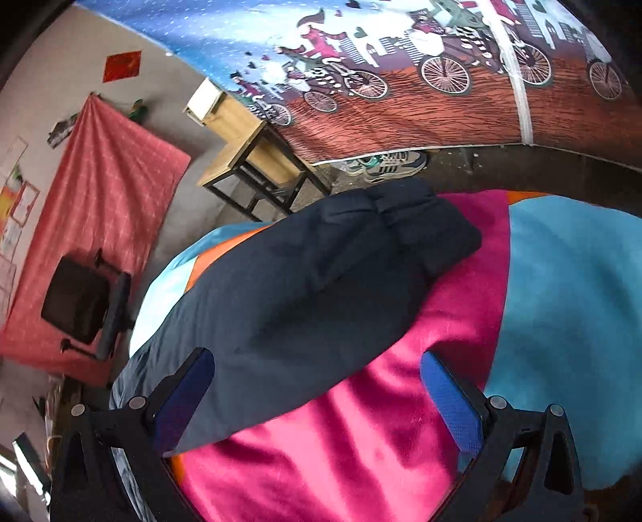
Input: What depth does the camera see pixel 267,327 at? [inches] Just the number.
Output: 4.9
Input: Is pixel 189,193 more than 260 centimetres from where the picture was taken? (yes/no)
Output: no
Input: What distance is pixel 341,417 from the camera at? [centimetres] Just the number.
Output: 10.8
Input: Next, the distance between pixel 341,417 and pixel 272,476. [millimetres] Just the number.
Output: 65
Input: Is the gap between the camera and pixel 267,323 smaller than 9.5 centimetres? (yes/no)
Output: no
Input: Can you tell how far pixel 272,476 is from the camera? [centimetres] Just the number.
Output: 11.2
